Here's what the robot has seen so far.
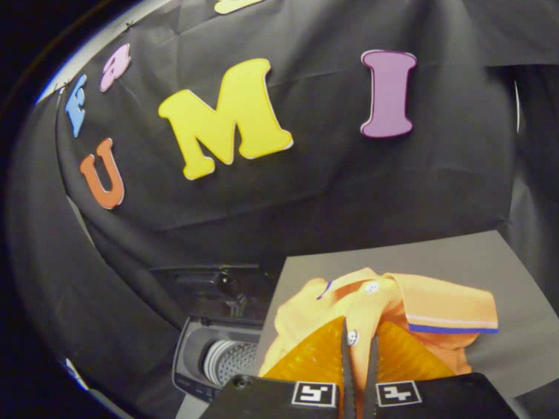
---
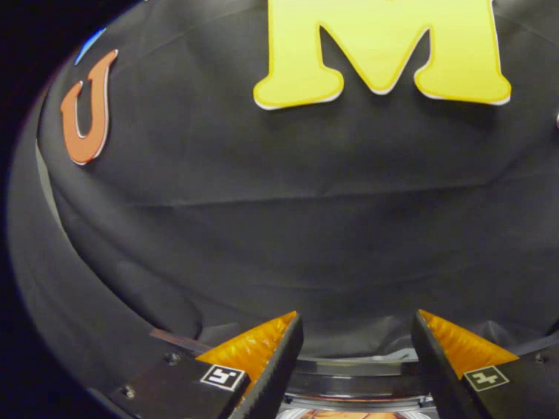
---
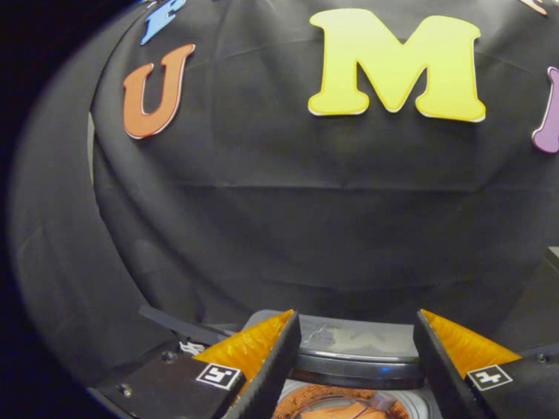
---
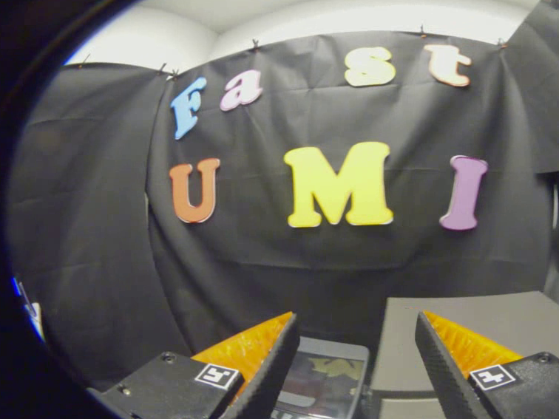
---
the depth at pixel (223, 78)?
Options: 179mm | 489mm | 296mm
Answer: 489mm
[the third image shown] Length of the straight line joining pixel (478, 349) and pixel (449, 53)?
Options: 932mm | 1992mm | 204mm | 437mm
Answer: 437mm
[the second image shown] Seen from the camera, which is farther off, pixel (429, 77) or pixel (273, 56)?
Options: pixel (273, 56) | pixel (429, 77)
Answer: pixel (273, 56)
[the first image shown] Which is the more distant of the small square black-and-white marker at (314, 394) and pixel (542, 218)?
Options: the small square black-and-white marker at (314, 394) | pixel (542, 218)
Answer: pixel (542, 218)
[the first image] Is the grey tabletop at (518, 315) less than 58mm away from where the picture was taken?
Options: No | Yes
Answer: No
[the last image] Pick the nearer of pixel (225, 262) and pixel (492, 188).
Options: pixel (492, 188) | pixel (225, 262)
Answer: pixel (492, 188)
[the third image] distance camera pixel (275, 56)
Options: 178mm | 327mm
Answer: 327mm
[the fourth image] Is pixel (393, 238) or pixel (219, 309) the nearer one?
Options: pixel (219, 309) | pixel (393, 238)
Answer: pixel (393, 238)
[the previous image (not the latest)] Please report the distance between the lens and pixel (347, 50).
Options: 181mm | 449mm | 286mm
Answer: 286mm
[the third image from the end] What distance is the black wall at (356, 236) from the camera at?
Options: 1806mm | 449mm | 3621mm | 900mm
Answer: 449mm
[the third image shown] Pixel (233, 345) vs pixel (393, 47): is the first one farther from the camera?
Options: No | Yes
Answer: No
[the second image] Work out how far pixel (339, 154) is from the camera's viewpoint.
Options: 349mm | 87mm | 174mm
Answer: 349mm
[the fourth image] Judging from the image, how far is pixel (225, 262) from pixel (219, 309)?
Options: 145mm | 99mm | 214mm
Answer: 145mm
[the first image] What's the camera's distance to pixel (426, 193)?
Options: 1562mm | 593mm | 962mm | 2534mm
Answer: 593mm
